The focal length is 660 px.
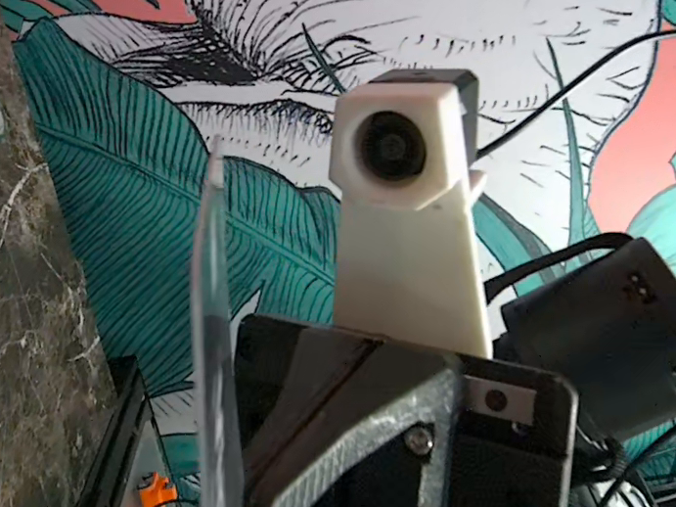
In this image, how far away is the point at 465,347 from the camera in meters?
0.221

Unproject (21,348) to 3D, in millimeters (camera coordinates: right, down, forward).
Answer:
(-234, 65, 452)

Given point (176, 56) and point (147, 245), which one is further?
point (147, 245)

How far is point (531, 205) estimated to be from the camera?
727 millimetres

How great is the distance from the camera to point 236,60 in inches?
25.66

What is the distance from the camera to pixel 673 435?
0.262m

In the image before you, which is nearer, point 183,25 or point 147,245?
point 183,25

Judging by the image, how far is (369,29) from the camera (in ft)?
2.168

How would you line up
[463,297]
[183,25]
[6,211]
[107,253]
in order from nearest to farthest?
[463,297] < [6,211] < [183,25] < [107,253]

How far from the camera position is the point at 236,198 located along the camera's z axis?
2.259ft

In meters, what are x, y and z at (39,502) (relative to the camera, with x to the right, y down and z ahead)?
(-0.208, 0.160, 0.435)

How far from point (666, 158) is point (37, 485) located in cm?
64.5

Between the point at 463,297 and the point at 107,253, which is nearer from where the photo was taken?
the point at 463,297

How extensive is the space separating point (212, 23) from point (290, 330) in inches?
19.86

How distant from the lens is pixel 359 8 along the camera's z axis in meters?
0.654

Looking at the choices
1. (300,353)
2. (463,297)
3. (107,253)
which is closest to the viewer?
(300,353)

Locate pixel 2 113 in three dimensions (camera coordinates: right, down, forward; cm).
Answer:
(-27.4, -10.7, 48.7)

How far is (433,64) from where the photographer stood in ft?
2.220

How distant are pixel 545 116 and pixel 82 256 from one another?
1.639 ft

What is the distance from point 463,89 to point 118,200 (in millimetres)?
552

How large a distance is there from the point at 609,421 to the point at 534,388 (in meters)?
0.069

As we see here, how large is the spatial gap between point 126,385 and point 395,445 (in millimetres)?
558

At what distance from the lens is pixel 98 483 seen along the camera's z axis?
0.537 meters
